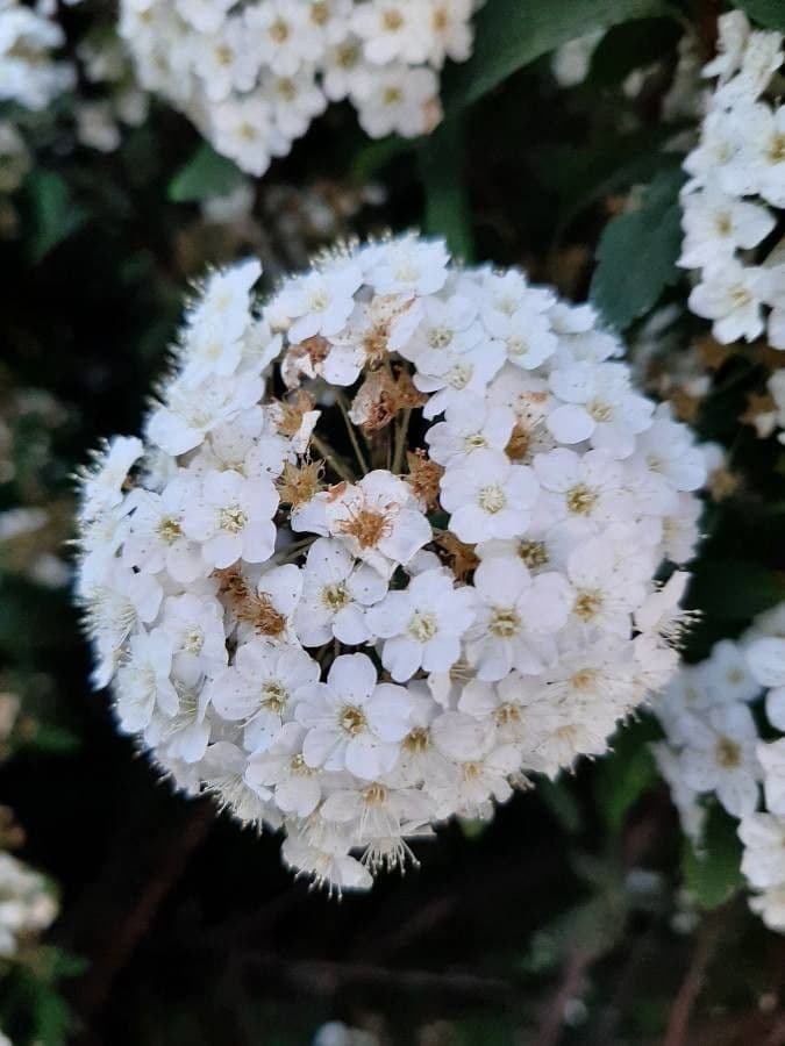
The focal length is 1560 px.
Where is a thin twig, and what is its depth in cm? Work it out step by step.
Location: (141, 909)
Edge pixels: (78, 1011), (208, 802)
Apparent size = sqrt((208 - 78)**2 + (1011 - 802)**2) = 246 px
Actual size ~ 2.9 cm
Distance = focal length * actual size / apparent size = 1560 * 2.9 / 246 = 18.4 cm
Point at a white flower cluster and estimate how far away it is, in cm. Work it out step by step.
Location: (385, 547)
Edge pixels: (162, 761), (613, 338)
Apparent size = sqrt((613 - 162)**2 + (761 - 338)**2) = 618 px
Actual size ~ 4.8 cm
Distance = focal length * actual size / apparent size = 1560 * 4.8 / 618 = 12.1 cm
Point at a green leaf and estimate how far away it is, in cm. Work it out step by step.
Location: (640, 253)
Edge pixels: (609, 323), (675, 171)
Apparent size = sqrt((675 - 609)**2 + (323 - 171)**2) = 166 px
Actual size ~ 1.5 cm
Distance = focal length * actual size / apparent size = 1560 * 1.5 / 166 = 14.1 cm
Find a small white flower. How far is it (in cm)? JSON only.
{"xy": [515, 618], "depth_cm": 11.5}
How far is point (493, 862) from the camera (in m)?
0.203
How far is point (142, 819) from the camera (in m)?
0.197
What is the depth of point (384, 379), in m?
0.124
